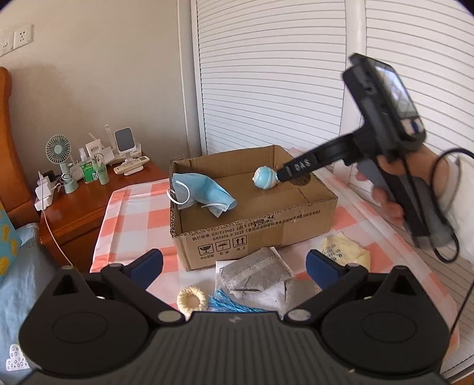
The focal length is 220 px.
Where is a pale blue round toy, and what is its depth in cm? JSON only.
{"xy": [265, 179], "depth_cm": 44.3}
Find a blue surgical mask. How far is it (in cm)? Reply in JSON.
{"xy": [191, 187], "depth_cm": 38.3}
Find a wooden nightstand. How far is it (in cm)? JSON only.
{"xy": [74, 215], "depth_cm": 53.6}
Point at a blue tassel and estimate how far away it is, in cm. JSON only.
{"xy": [221, 302], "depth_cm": 26.8}
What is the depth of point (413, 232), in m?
0.175
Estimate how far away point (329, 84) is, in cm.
49.2
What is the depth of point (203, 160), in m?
0.496
